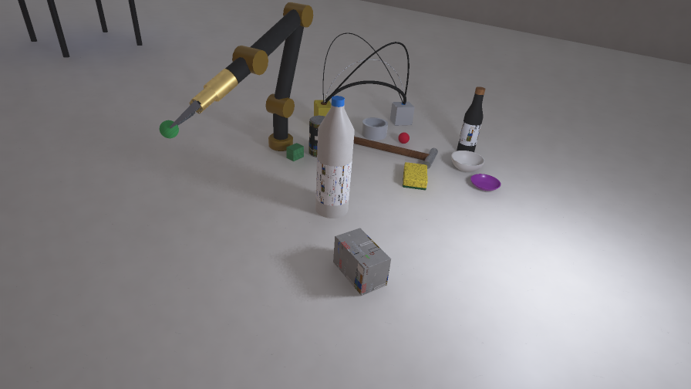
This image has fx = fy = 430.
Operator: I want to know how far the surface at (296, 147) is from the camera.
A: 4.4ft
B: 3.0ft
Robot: A: 4.4ft
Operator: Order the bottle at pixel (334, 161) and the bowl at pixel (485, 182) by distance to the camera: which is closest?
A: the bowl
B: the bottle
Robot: B: the bottle
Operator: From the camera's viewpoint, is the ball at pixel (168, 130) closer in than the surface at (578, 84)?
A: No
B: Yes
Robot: B: Yes
